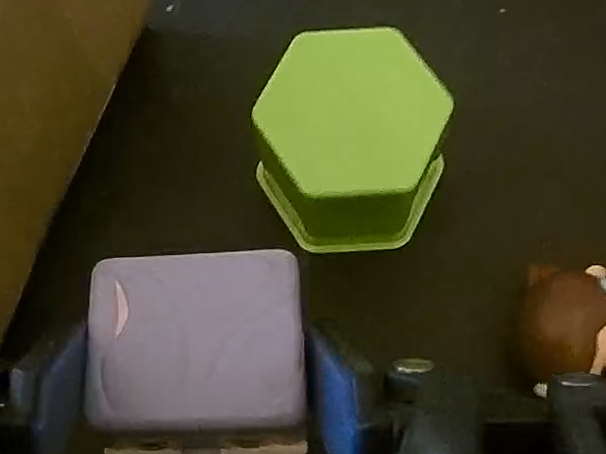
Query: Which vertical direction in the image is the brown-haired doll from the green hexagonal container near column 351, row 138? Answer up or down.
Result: Down.
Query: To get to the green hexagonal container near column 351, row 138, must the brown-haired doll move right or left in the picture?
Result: Left.
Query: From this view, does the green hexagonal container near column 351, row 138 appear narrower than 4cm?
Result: No.
